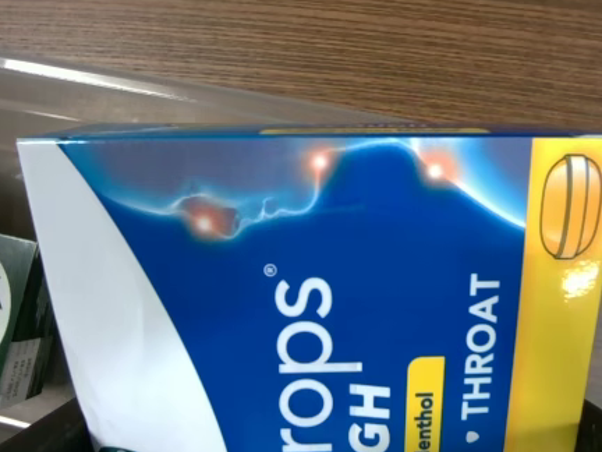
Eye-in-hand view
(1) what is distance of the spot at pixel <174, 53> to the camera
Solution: 20.6 cm
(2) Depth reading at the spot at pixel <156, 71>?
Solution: 20.6 cm
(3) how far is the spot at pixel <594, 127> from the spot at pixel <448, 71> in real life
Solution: 6.5 cm
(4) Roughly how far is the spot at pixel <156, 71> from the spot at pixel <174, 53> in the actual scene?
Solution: 1.1 cm
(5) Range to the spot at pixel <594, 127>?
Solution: 17.7 cm
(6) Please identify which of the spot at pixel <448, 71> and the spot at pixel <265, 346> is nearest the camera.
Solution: The spot at pixel <265, 346>
